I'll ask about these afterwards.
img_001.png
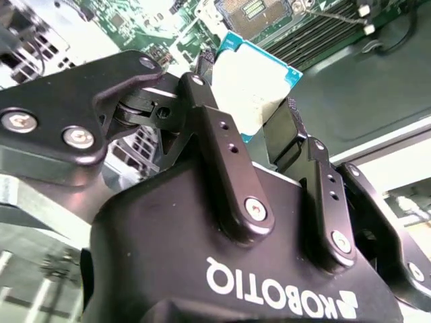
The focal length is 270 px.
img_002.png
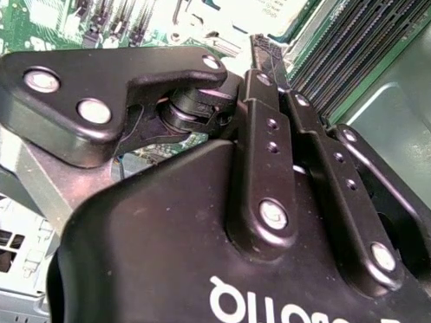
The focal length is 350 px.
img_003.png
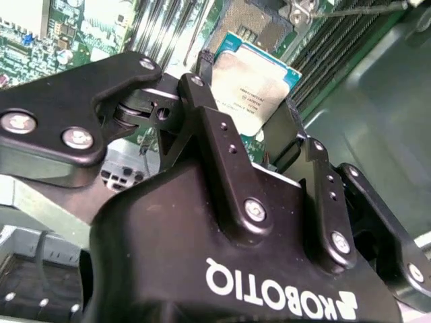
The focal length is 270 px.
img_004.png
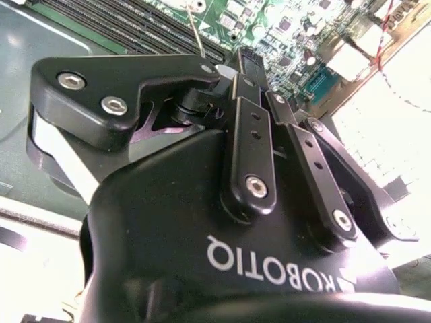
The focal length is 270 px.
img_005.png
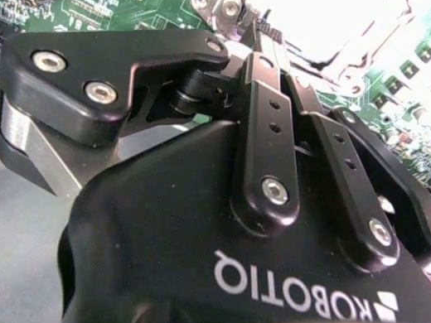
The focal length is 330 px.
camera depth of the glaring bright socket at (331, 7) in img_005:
5.5 inches.
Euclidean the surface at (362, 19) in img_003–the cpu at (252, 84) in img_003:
5.0 inches.
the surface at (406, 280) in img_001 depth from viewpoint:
3.0 inches.
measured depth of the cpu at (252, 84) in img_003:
5.1 inches.
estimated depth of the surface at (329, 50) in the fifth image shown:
6.1 inches.
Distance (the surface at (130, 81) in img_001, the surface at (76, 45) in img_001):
11.3 inches.
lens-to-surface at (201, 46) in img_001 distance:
11.5 inches.
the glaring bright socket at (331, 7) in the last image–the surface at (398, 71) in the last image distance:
2.3 inches.
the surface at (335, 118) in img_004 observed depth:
7.5 inches.
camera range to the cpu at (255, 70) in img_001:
5.1 inches.
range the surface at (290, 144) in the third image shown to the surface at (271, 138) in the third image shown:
0.7 inches.
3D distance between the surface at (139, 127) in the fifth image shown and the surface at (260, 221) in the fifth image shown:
2.2 inches.
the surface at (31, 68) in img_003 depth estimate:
8.8 inches.
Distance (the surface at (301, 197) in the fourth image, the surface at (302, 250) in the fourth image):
0.6 inches.
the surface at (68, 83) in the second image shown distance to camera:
2.8 inches.
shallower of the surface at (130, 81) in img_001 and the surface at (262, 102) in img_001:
The surface at (130, 81) in img_001.
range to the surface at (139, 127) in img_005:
4.0 inches.
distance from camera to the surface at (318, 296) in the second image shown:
2.4 inches.
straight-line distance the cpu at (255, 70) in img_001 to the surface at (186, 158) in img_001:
2.6 inches.
